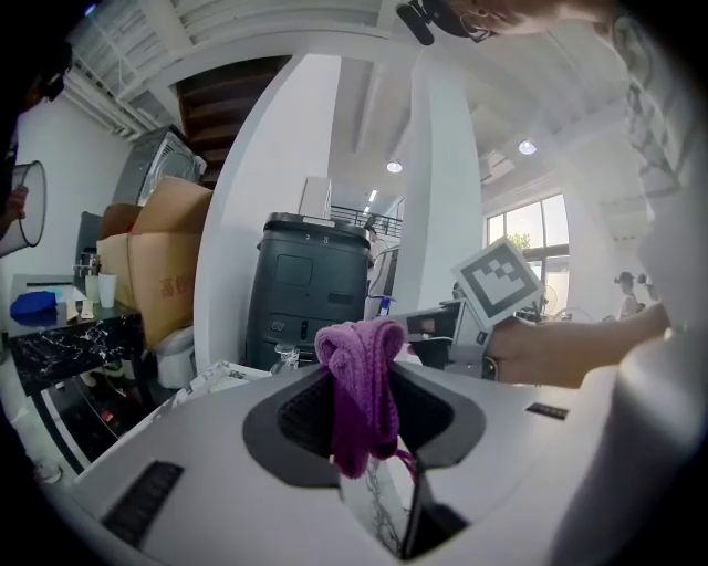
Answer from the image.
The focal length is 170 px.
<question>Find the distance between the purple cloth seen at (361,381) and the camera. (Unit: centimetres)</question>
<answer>9.1 cm</answer>
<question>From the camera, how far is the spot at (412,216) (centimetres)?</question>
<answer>58.8 cm</answer>
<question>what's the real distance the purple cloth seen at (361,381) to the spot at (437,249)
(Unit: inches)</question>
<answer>18.2 in</answer>
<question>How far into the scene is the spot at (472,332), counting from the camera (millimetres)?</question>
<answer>126 mm</answer>
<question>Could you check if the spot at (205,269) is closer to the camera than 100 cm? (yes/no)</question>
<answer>Yes</answer>
